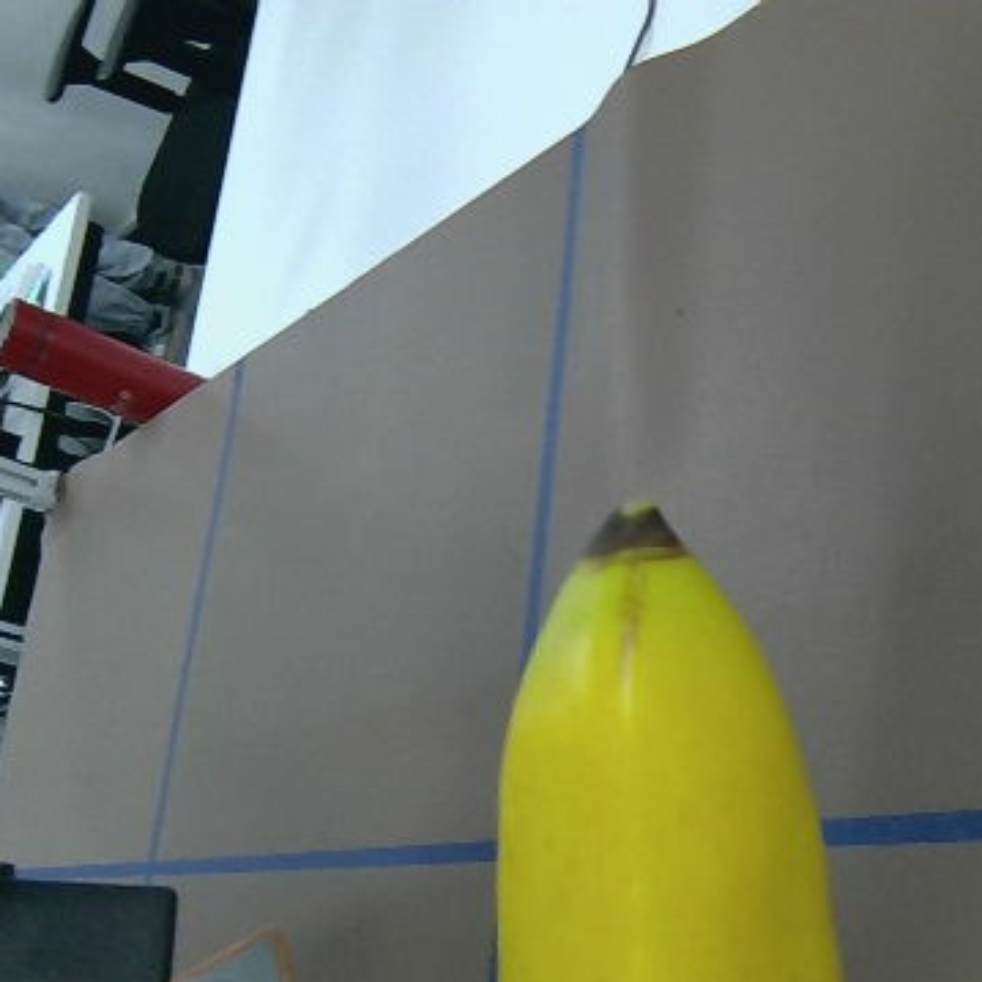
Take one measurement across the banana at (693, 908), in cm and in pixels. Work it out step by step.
Actual span ≈ 3.6 cm
Endpoints: (499, 908), (830, 908)
Span in pixels = 830 - 499 = 331 px
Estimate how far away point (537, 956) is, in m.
0.13
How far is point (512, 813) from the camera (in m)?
0.14
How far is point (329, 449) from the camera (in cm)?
83.2
